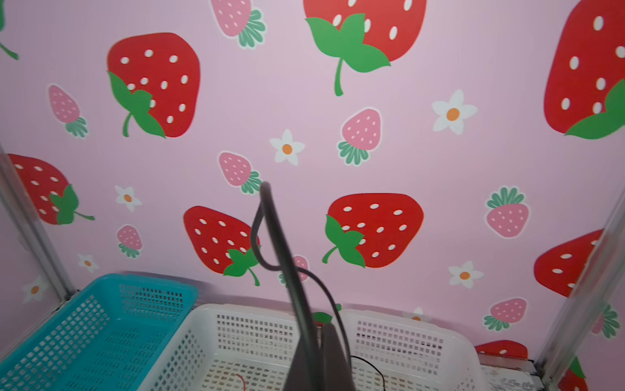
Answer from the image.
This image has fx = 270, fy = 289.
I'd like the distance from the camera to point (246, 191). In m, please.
0.551 m
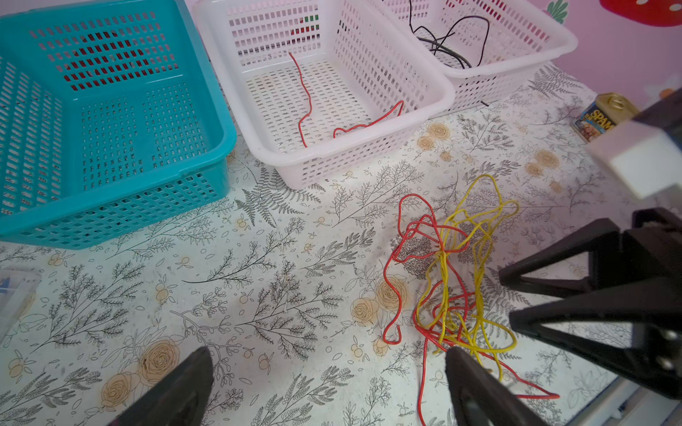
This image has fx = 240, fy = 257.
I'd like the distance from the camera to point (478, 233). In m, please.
0.331 m
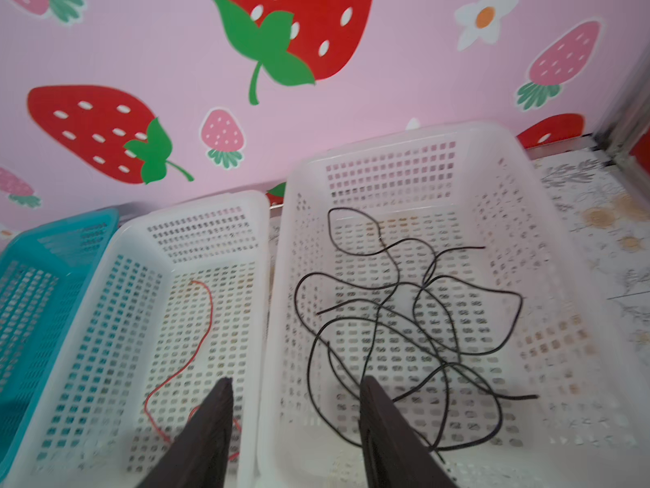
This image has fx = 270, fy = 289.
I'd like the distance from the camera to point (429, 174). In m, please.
0.384 m
